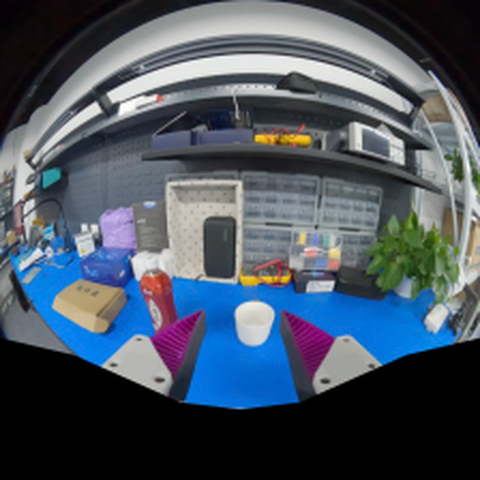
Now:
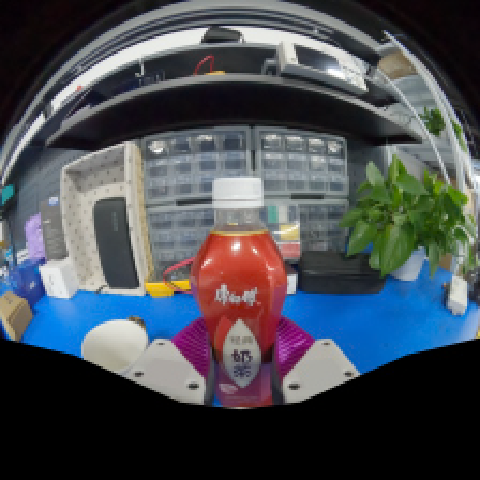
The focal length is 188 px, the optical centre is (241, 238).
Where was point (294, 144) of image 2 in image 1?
[347, 193]
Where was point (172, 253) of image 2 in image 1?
[256, 256]
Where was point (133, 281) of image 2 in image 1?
[229, 273]
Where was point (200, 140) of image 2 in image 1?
[285, 183]
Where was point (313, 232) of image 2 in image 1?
[349, 253]
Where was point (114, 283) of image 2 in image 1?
[211, 274]
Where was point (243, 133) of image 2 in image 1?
[315, 182]
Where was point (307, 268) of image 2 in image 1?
[341, 278]
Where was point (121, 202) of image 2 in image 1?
[231, 222]
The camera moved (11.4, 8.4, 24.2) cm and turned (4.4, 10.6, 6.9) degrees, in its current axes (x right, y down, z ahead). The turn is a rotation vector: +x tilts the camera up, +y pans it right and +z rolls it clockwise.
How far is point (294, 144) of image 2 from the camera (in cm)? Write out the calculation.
In image 1: (347, 193)
Lens distortion: too large to triangulate
Depth by eye ≈ 42.8 cm
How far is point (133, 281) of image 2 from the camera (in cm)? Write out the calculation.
In image 1: (229, 273)
Lens distortion: too large to triangulate
Depth by eye ≈ 38.2 cm
